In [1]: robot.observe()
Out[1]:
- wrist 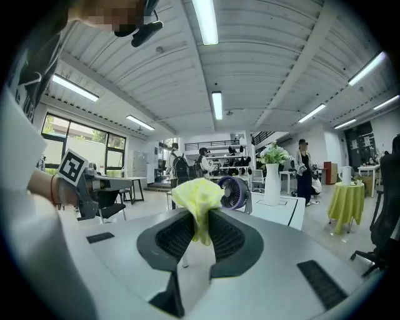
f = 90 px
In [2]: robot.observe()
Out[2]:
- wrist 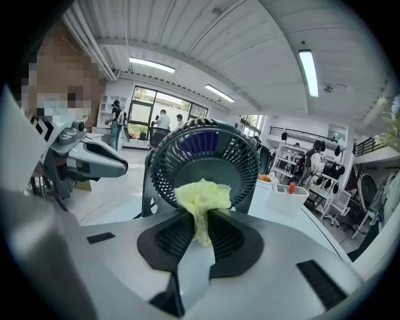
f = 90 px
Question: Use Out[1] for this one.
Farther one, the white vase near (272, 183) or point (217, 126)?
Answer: Point (217, 126).

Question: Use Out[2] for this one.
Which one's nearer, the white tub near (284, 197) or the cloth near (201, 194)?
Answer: The cloth.

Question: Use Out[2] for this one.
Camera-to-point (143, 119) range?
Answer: 3.33 m.

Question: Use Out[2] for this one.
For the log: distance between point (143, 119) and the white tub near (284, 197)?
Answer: 4.47 m.

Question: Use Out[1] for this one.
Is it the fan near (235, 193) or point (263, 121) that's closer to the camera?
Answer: The fan near (235, 193).

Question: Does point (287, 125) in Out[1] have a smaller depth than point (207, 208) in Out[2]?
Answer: No.

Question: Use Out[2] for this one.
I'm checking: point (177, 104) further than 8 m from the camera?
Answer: No.

